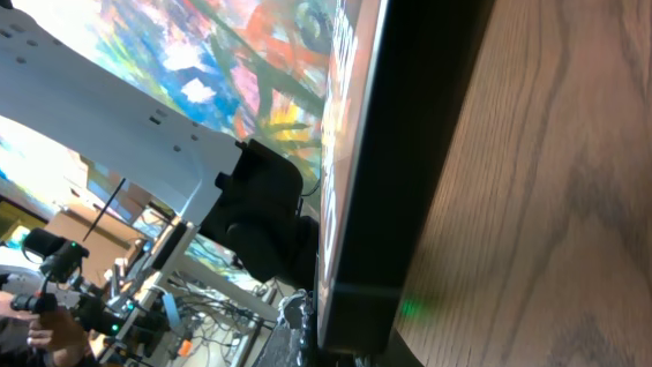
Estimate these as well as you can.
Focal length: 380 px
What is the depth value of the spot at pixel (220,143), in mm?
Looks like 300 millimeters.
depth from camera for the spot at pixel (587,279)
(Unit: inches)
Depth: 8 inches.
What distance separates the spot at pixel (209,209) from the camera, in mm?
That's 279 millimeters.
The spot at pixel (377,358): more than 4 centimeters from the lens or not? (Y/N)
Y
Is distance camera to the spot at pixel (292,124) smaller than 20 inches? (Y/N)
N
